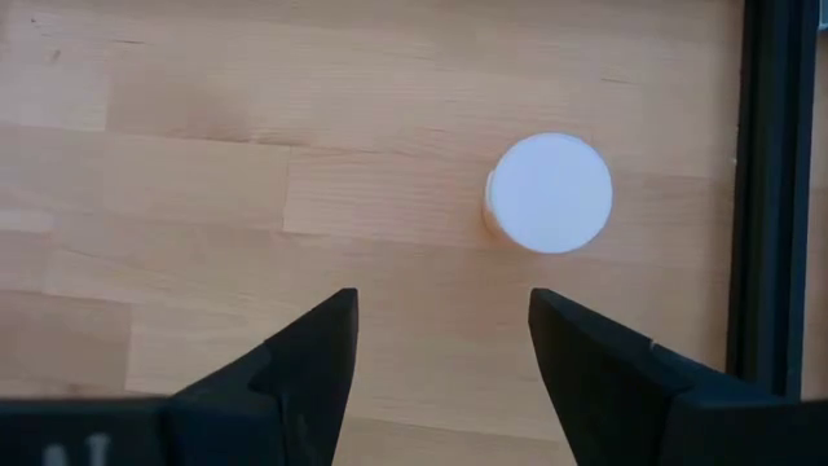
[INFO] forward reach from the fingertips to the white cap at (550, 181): 5 cm.
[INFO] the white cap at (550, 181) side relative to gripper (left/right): Right.
